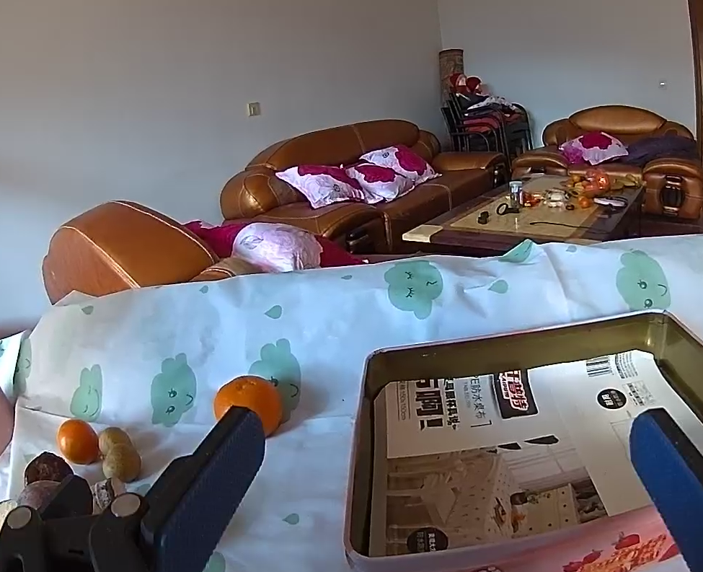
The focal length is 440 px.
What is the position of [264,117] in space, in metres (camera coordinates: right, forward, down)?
(-0.639, 2.869, -1.142)

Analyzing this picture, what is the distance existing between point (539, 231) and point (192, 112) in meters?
2.11

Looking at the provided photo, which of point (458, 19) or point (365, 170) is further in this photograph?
point (458, 19)

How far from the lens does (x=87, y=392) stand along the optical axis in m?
0.34

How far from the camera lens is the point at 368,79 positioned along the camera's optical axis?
355.2 centimetres

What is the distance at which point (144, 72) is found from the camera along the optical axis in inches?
85.14

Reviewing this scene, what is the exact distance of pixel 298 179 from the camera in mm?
2526

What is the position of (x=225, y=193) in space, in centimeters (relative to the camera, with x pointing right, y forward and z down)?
(-81.1, 268.3, -56.8)

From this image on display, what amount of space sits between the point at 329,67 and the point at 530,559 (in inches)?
141.13

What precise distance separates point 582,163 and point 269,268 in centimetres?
276.5

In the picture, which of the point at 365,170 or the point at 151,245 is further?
the point at 365,170

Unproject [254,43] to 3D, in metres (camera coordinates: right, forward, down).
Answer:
(-0.739, 2.681, -1.632)

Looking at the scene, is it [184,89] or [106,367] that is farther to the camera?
[184,89]

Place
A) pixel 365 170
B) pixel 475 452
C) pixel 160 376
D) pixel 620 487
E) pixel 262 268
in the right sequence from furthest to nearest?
pixel 365 170 > pixel 262 268 > pixel 160 376 > pixel 475 452 > pixel 620 487

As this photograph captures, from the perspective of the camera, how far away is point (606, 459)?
0.20 meters

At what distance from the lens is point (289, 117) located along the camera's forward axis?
9.899 ft

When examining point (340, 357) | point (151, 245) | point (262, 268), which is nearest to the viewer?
point (340, 357)

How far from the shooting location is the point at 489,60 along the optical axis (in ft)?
13.21

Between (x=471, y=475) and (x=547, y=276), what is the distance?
16.3cm

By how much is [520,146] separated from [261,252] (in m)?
3.38

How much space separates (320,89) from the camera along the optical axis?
10.448ft

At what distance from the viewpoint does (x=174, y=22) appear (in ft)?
7.27

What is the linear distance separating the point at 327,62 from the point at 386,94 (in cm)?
75.6
